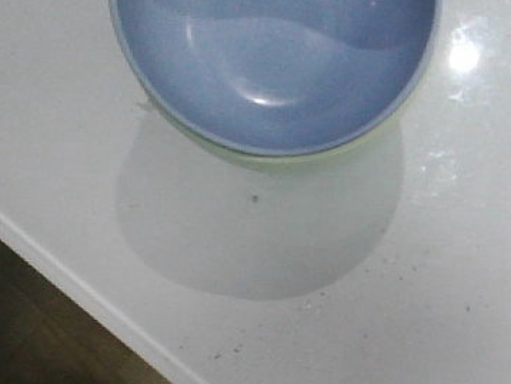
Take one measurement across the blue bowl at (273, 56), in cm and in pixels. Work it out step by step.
Physical size: about 12.6 cm
Edges: (127, 57), (426, 57)
Size in pixels = 426 - 127 = 299 px
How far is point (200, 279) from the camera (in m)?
0.343
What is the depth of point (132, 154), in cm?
35.9
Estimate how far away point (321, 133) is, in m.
0.336
